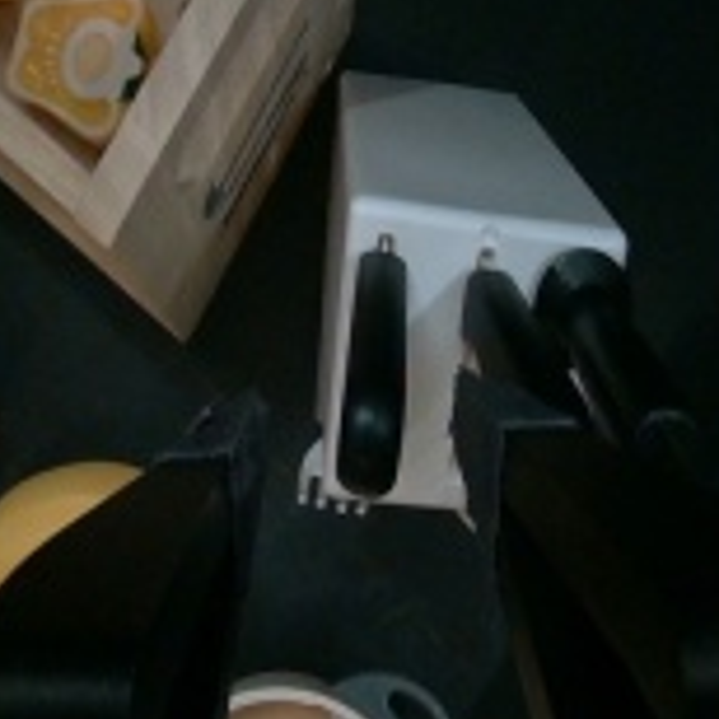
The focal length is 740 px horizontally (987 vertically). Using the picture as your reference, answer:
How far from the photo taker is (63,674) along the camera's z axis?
7.0 centimetres

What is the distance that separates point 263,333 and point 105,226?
126 mm

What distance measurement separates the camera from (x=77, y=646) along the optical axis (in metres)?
0.072

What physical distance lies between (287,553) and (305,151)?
12.4cm

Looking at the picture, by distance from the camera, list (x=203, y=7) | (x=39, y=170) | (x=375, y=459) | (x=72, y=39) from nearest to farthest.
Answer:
(x=375, y=459), (x=203, y=7), (x=39, y=170), (x=72, y=39)

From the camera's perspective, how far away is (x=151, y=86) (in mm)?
178

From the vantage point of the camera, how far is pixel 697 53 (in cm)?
32.1

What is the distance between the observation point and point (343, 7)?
10.96 inches

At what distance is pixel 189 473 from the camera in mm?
107

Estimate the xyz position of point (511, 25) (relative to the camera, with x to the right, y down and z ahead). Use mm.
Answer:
(65, -108, 316)

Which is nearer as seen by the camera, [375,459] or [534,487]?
[534,487]

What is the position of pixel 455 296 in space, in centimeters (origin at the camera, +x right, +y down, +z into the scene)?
(2.3, -1.1, 17.8)

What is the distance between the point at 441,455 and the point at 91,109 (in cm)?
16.9

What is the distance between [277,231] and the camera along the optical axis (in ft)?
0.992

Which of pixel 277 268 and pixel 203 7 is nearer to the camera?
pixel 203 7

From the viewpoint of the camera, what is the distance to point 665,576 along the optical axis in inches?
3.14

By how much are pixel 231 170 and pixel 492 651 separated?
0.171m

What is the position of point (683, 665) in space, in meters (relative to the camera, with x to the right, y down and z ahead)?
(0.031, 0.022, 0.073)

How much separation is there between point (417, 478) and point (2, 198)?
20.6 cm

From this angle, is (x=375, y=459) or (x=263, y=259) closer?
(x=375, y=459)

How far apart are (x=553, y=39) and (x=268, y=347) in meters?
0.158

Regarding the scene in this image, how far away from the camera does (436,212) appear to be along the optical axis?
17.2 centimetres

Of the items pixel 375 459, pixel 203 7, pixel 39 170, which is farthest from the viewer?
pixel 39 170
